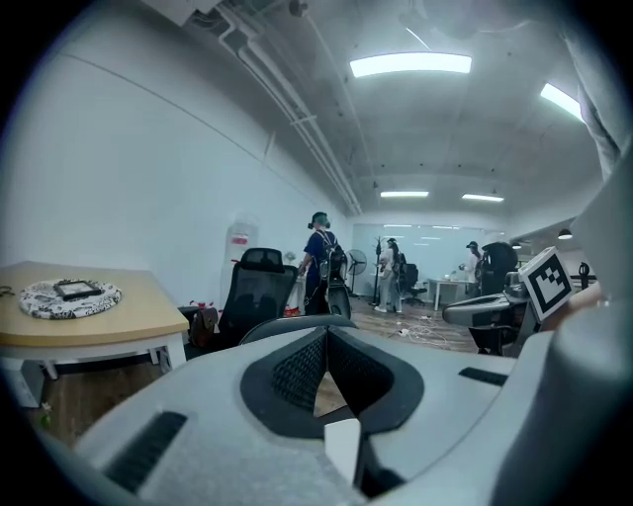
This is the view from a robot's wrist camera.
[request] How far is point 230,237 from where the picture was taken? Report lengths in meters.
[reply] 1.329
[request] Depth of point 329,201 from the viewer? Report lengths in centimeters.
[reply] 370.5
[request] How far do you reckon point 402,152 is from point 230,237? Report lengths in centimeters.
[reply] 389.4
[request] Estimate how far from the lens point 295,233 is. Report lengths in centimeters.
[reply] 242.8
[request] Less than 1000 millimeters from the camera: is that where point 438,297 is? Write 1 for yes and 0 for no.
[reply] 0
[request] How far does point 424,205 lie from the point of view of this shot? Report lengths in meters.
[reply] 3.997
